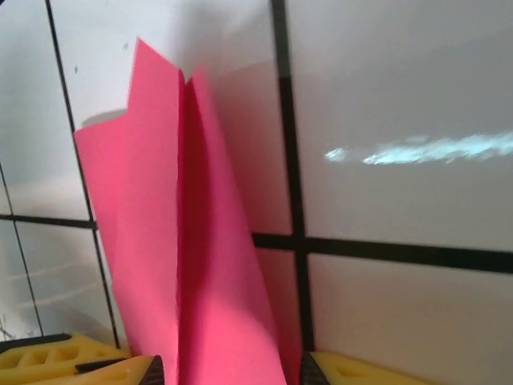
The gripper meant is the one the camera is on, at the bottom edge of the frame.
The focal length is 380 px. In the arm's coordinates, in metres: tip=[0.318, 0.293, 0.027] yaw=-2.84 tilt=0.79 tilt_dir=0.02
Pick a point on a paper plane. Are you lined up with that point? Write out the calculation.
Paper plane: pixel (205, 288)
Where the gripper would land if lowered vertically: (260, 355)
Gap right in the picture ≈ -0.019 m
Gap up in the picture ≈ 0.014 m
Picture right, in the arm's axes = (cos(yaw), sin(yaw)) = (cos(-2.84), sin(-2.84)) = (-0.955, -0.297)
Picture up, in the arm's axes = (-sin(yaw), cos(yaw)) = (0.297, -0.955)
Move = gap right * picture right + gap up * picture up = -0.019 * (-0.955, -0.297) + 0.014 * (0.297, -0.955) = (0.022, -0.008) m
Target = tip + move = (0.318, 0.293) + (0.022, -0.008) = (0.340, 0.285) m
Length of the move = sqrt(0.022^2 + (-0.008)^2) = 0.023 m
Lined up (within 0.02 m)? 0.023 >= 0.02, so no
